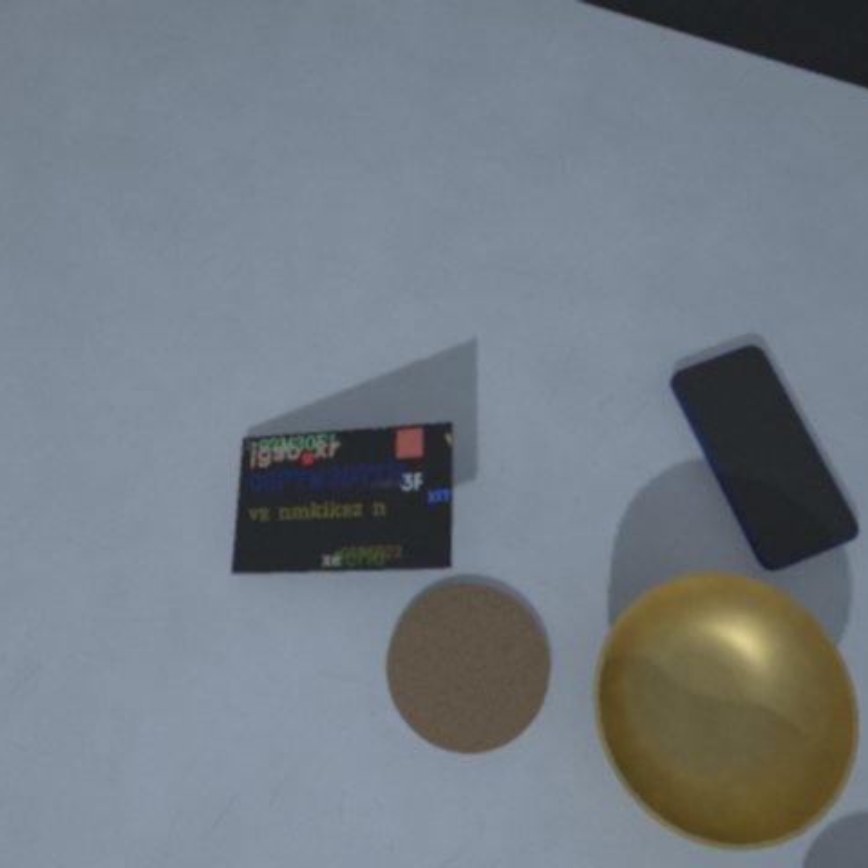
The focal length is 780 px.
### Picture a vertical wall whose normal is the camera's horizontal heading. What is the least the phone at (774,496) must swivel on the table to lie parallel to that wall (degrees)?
69

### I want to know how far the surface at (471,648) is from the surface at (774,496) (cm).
21.6

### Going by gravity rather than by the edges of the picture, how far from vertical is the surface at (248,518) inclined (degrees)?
73

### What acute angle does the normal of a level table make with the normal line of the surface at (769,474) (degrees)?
0

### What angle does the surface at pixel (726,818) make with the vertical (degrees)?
30

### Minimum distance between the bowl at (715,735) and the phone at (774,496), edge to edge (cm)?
3.7

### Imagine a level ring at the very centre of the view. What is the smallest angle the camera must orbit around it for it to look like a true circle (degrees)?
17

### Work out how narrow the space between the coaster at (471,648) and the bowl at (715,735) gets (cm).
3.4

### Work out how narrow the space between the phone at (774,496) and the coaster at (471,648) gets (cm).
14.4

